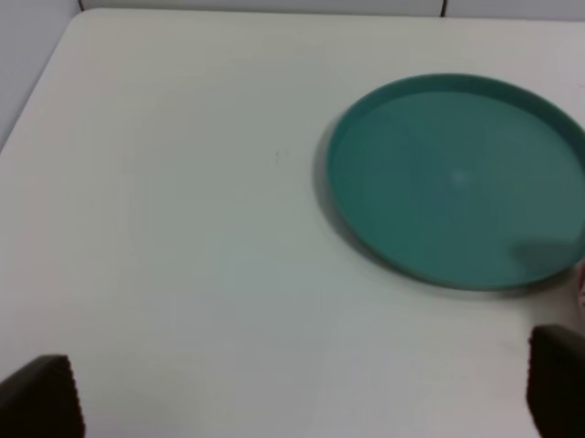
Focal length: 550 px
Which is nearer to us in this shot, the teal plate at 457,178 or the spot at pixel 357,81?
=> Between the teal plate at 457,178 and the spot at pixel 357,81, the one closer to the camera is the teal plate at 457,178.
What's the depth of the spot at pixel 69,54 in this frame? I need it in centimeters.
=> The spot at pixel 69,54 appears at a camera distance of 56.3 centimeters.
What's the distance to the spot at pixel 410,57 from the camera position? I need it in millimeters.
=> The distance between the lens and the spot at pixel 410,57 is 572 millimeters.
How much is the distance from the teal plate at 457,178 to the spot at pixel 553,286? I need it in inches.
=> Taking depth into account, the teal plate at 457,178 and the spot at pixel 553,286 are 4.3 inches apart.
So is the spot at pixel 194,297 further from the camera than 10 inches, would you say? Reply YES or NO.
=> YES
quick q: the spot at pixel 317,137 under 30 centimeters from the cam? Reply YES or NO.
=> NO
